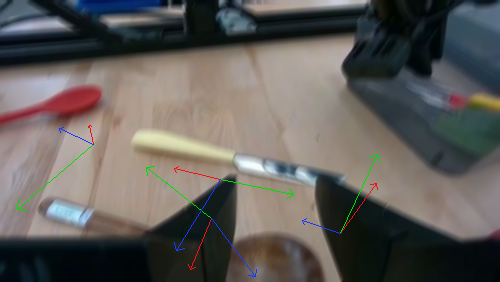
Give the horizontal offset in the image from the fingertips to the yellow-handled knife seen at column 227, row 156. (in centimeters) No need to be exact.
4 cm to the left.
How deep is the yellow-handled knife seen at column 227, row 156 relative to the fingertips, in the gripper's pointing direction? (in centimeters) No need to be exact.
Approx. 13 cm.
